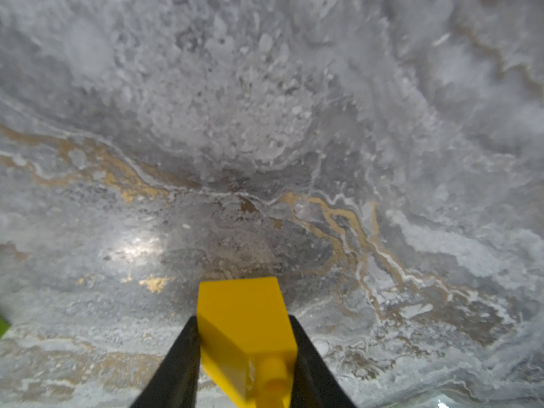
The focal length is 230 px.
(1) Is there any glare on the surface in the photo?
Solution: Yes, a bright patch on the left
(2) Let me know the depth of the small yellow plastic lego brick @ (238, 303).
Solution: ~8.3 centimetres.
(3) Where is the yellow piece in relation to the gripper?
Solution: The yellow piece is between the gripper's two dark fingers.
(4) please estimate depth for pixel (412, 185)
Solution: ~9.2 centimetres.
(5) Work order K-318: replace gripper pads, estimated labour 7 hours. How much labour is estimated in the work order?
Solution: The work order estimates 7 hours of labour.
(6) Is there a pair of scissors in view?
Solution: No, there are no scissors in view.
